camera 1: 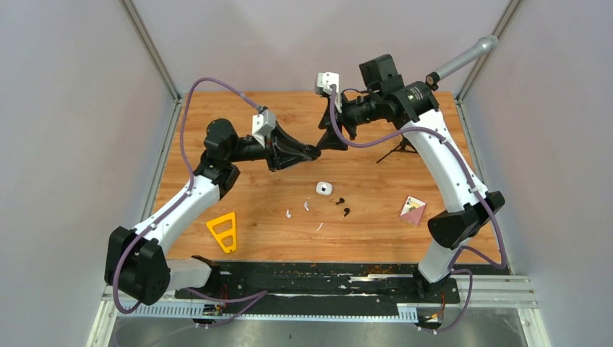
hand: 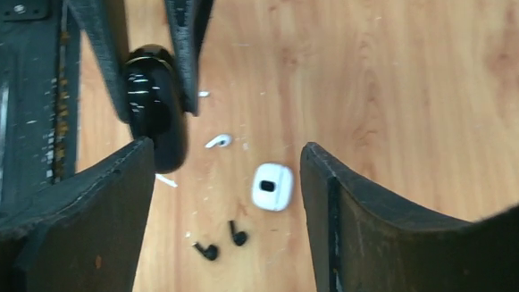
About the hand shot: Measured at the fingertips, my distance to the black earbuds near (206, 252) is 0.345m.
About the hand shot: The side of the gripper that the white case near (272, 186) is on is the right.
